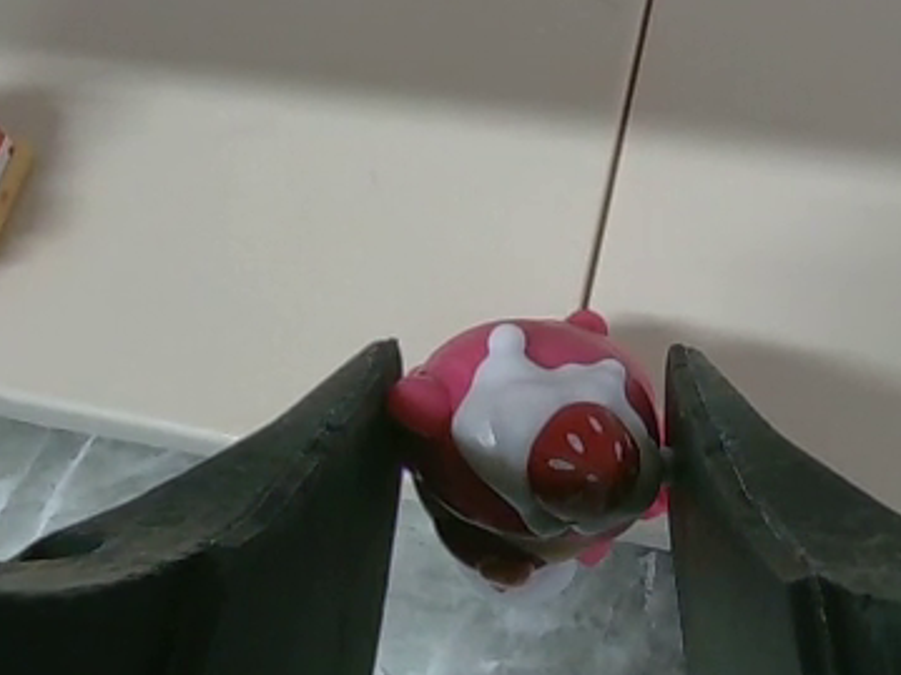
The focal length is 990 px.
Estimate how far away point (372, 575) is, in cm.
12.5
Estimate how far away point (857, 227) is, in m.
0.20
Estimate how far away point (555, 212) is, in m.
0.21
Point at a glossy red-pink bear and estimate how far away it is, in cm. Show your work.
Location: (535, 467)
Endpoints: (416, 485), (656, 403)
Apparent size = √((656 − 416)² + (485 − 403)²) = 254 px
Physical size ≈ 3.4 cm
Distance from the camera = focal length × physical size / apparent size = 990 × 3.4 / 254 = 13.3 cm
